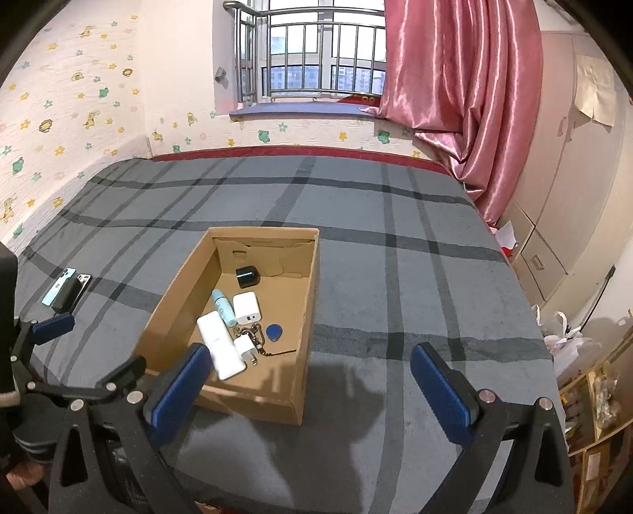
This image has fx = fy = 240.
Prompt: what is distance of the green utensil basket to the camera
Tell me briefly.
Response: I can't spot any green utensil basket.

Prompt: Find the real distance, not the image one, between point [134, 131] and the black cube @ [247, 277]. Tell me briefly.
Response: Around 176.9 centimeters, point to point.

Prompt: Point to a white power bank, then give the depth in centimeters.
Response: [220, 350], 34.9 centimeters

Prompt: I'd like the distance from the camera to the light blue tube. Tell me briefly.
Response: 40.5 centimeters from the camera.

